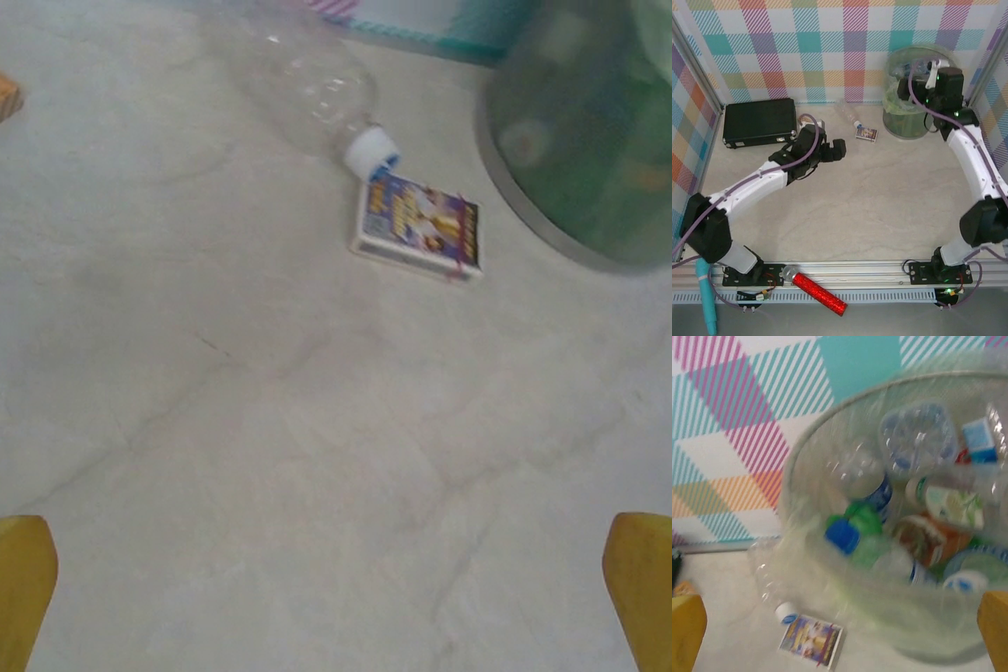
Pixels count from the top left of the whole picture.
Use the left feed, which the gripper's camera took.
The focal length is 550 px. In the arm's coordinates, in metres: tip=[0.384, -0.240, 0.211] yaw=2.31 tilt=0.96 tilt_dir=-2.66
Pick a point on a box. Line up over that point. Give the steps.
Box: at (418, 227)
Spot straight below the gripper: (187, 585)
Offset right in the picture ≈ 0.121 m
Offset up in the picture ≈ 0.209 m
Picture right, in the arm's axes = (cos(yaw), sin(yaw)) = (cos(2.31), sin(2.31)) = (-0.674, 0.739)
Picture up, in the arm's axes = (-sin(yaw), cos(yaw)) = (-0.739, -0.674)
Move = offset right × picture right + offset up × picture up = 0.121 × (-0.674, 0.739) + 0.209 × (-0.739, -0.674) = (-0.236, -0.051) m
New position = tip + move = (0.384, -0.240) + (-0.236, -0.051) = (0.148, -0.291) m
Length of the move = √((-0.236)² + (-0.051)²) = 0.241 m
Lined up to begin with (within 0.02 m)? 0.241 ≥ 0.02, so no
